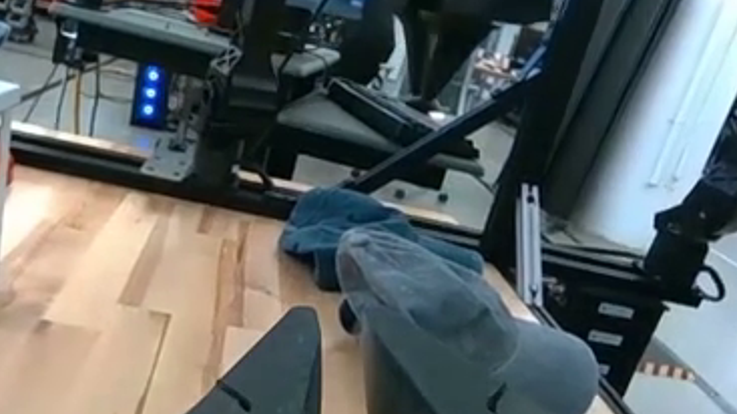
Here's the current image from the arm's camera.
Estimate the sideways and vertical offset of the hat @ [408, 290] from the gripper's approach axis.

75 millimeters right, 145 millimeters down

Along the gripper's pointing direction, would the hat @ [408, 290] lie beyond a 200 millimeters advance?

yes

